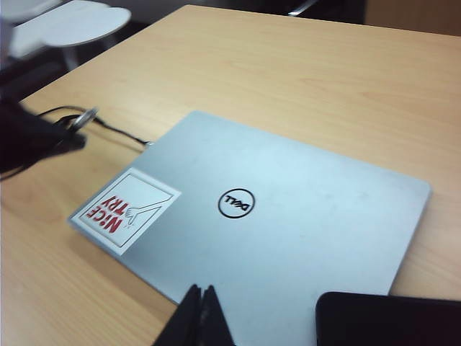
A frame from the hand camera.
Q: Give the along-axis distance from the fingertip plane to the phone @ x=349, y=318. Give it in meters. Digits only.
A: 0.087
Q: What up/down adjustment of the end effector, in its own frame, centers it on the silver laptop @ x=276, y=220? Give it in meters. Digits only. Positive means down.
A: 0.128
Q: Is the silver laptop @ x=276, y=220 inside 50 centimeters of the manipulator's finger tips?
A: Yes
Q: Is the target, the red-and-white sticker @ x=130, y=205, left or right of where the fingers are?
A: left
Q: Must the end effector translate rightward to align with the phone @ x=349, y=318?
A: Yes
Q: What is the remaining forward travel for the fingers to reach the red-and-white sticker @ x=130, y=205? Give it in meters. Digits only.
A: 0.230
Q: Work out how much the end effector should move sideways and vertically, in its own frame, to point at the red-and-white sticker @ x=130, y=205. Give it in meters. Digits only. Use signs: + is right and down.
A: -0.113, 0.143
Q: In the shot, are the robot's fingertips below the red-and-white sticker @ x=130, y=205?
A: Yes
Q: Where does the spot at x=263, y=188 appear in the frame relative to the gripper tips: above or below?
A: Above
